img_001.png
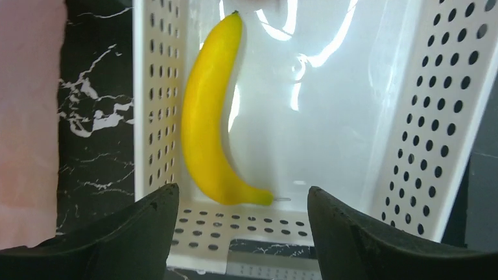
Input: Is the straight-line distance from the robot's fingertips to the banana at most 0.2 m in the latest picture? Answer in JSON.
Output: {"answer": true}
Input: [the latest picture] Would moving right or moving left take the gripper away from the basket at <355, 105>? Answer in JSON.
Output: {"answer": "left"}
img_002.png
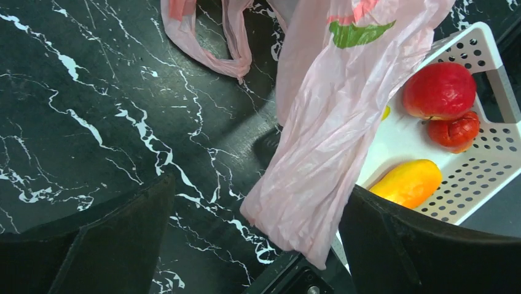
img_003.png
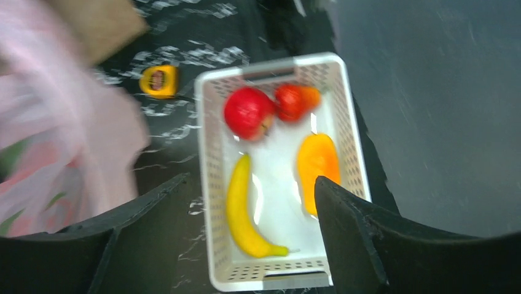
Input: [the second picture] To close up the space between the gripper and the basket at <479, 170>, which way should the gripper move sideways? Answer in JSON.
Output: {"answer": "right"}
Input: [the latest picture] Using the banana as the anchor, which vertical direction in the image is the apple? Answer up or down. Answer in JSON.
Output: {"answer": "up"}
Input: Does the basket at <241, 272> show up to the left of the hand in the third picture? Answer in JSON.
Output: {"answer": true}
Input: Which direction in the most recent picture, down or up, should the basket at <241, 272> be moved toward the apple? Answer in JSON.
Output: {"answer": "up"}
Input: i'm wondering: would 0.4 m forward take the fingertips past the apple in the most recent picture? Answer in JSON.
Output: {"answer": true}
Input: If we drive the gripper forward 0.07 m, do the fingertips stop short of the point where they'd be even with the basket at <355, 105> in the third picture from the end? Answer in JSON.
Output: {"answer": true}
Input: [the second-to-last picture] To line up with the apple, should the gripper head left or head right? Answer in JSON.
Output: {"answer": "right"}
